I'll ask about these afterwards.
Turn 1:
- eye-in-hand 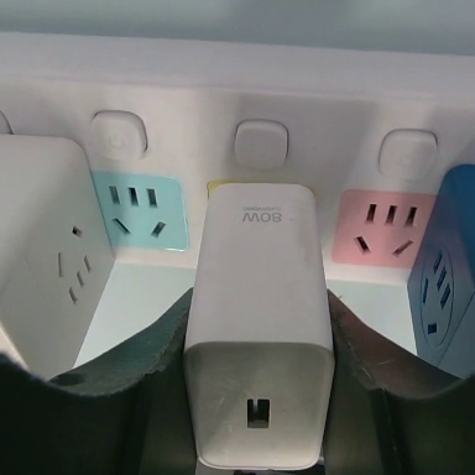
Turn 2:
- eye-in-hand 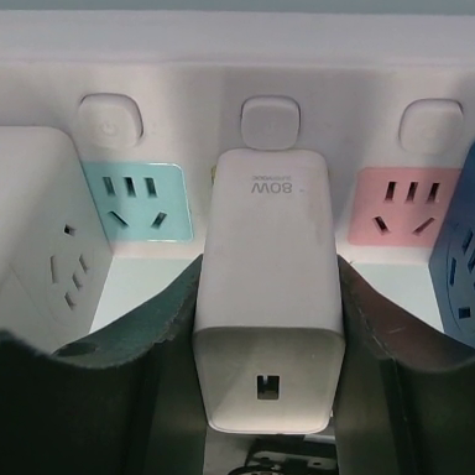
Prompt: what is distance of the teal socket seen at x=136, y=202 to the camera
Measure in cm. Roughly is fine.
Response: About 15 centimetres from the camera.

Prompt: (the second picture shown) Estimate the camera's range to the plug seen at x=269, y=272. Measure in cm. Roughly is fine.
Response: 11 centimetres or so.

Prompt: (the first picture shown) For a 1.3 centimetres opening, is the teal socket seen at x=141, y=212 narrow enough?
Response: Nope

